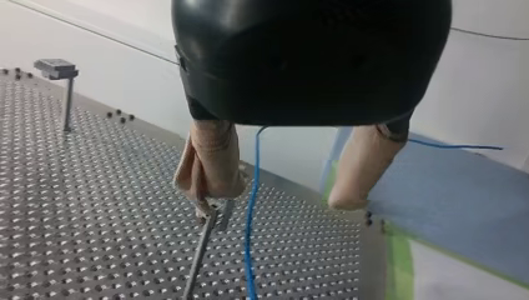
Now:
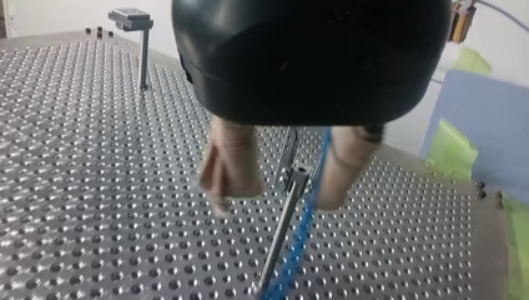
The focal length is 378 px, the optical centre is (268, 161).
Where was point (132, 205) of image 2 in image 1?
[62, 242]
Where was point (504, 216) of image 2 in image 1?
[386, 240]
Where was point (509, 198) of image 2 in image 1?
[391, 224]
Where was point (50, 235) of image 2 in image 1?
out of view
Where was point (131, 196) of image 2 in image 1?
[60, 234]
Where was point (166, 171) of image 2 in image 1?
[92, 210]
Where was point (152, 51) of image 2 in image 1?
[76, 95]
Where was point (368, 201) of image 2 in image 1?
[275, 231]
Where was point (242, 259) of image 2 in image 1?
[165, 286]
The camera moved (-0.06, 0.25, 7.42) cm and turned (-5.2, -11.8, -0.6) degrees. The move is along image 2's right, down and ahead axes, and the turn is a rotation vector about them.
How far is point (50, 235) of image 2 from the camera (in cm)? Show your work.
In image 1: out of view, so can't triangulate
Estimated depth ≈ 31.5 cm
